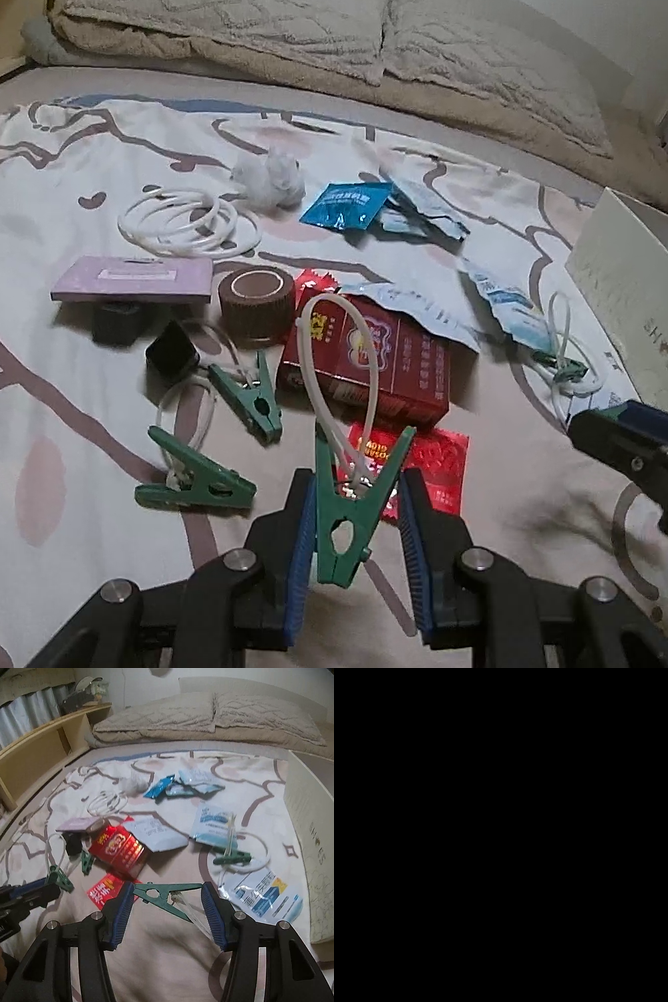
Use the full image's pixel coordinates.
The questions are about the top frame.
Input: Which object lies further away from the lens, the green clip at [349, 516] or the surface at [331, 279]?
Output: The surface at [331, 279].
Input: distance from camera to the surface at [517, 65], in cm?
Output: Around 78.5 cm.
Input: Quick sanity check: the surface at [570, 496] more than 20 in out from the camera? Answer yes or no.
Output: No.
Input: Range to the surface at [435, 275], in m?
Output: Around 0.327 m.
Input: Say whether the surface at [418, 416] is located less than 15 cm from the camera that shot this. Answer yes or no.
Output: No.
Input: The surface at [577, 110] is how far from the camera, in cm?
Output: Around 83.0 cm.
